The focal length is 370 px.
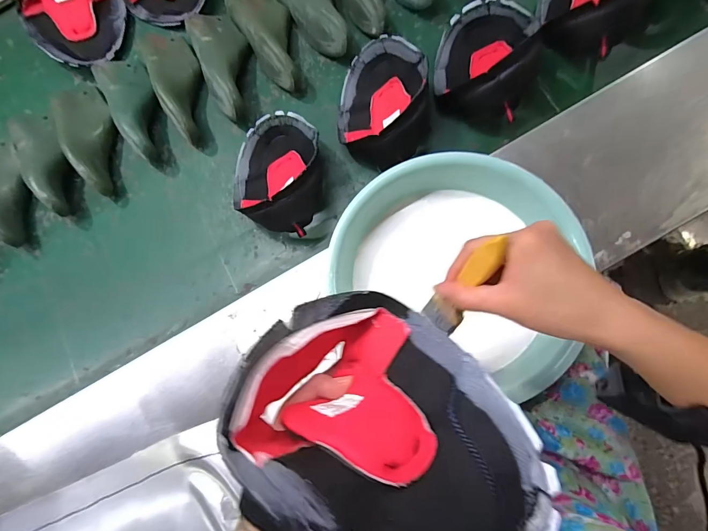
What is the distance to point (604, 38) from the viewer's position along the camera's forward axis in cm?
55.7

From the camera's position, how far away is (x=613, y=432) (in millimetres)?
399

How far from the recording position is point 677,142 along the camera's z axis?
53.3 centimetres

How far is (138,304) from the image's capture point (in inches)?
24.91

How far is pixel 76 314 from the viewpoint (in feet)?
2.099

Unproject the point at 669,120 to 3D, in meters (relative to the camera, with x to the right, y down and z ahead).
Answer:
(0.455, -0.208, 0.531)

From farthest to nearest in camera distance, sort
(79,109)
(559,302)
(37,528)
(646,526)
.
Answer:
1. (79,109)
2. (37,528)
3. (646,526)
4. (559,302)

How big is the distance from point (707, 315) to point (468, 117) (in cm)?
113.4

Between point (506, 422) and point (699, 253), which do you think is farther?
point (699, 253)

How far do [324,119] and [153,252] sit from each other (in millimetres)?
377

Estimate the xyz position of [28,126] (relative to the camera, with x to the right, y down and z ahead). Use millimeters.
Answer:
(-597, -256, 677)

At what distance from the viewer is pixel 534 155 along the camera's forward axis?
1.896 ft

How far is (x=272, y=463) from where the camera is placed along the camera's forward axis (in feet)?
0.719

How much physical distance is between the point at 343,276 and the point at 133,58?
1.986 ft

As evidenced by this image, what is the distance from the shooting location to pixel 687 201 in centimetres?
53.8

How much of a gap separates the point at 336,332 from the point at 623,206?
49.8 centimetres

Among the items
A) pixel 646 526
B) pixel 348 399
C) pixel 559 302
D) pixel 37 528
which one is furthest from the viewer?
pixel 37 528

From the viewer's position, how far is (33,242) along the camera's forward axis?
2.191 ft

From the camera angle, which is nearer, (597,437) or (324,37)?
(597,437)

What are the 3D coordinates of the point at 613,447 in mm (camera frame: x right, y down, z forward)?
(276, 193, 391)

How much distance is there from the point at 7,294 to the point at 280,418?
2.326 feet

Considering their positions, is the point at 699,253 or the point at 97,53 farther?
the point at 699,253
